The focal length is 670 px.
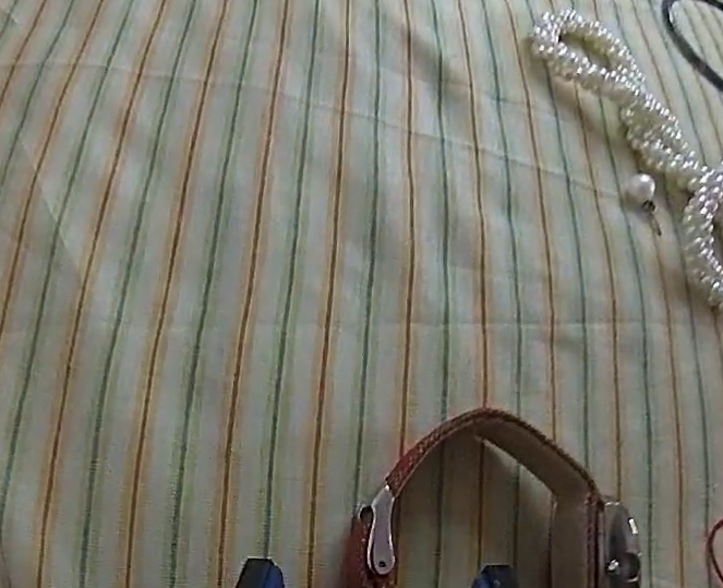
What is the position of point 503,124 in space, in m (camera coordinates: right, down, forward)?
(0.040, -0.049, 0.186)

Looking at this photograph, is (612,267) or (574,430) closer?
(574,430)

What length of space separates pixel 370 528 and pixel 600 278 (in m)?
0.093

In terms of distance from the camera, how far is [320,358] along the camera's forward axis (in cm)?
14.5

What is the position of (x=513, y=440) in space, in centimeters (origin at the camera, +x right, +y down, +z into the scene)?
(3.2, 3.0, 13.6)

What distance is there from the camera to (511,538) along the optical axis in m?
0.137

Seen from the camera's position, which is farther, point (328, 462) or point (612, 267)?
point (612, 267)

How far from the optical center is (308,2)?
19.2 cm

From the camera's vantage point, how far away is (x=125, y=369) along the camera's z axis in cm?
13.5

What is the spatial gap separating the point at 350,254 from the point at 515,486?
65 millimetres

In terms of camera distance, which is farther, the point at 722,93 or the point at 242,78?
the point at 722,93

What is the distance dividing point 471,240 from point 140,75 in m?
0.098

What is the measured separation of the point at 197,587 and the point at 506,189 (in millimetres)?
124

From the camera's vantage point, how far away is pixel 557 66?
0.198 metres

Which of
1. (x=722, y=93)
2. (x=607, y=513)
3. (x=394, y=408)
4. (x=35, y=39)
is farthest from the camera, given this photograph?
(x=722, y=93)

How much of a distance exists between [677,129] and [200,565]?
0.185 meters

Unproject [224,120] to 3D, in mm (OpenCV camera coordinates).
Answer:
(-35, -45, 167)

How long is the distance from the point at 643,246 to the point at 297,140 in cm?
9.9

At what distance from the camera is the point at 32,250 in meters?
0.141

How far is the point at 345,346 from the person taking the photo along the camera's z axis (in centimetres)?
14.8

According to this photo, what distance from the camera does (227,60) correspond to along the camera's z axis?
0.576ft

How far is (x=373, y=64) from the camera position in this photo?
7.30 inches

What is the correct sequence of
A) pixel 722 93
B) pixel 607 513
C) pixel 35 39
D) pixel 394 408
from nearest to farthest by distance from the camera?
pixel 607 513
pixel 394 408
pixel 35 39
pixel 722 93
